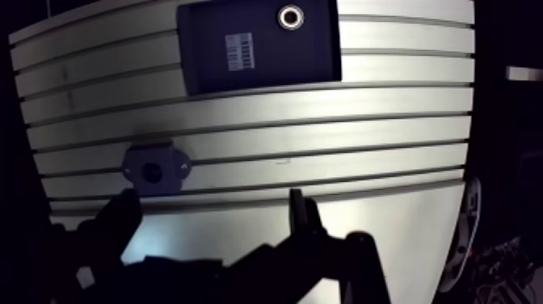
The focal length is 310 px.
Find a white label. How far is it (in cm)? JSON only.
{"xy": [240, 55], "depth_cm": 40.7}
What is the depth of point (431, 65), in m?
0.420
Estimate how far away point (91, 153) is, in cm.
46.0
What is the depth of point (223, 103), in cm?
43.9
